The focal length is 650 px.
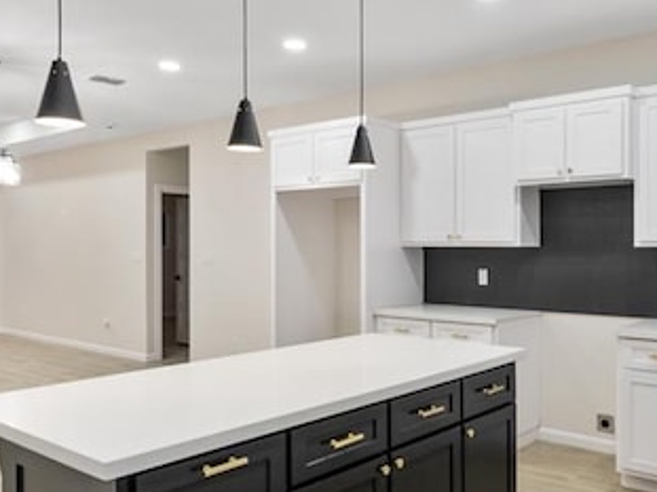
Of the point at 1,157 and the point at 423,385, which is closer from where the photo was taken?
the point at 423,385

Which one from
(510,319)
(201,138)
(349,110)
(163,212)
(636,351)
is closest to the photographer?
(636,351)

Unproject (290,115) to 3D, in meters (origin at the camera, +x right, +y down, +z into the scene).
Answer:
(-0.34, -1.29, 6.54)

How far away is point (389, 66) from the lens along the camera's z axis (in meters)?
5.08

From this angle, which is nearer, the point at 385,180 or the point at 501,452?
the point at 501,452

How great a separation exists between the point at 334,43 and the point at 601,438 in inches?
130

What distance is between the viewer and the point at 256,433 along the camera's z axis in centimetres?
182

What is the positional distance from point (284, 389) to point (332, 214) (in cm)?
399

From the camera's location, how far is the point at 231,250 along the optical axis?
7099mm

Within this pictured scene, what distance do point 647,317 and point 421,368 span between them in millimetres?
2277

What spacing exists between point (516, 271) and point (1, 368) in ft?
20.5

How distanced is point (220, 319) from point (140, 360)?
167 centimetres

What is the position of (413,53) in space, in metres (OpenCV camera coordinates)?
(0.64, -1.41, 4.74)

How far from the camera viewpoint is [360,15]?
4.03 meters

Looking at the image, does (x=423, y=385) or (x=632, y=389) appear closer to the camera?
(x=423, y=385)

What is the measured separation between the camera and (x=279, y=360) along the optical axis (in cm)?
275

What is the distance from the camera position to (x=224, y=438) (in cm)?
174

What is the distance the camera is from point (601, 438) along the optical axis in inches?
165

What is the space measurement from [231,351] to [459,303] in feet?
9.96

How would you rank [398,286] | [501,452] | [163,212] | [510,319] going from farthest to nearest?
[163,212]
[398,286]
[510,319]
[501,452]

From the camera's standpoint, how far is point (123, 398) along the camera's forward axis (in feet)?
7.01

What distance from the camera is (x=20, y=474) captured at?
192cm

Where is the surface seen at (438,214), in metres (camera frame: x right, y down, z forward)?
(0.84, -0.24, 4.77)
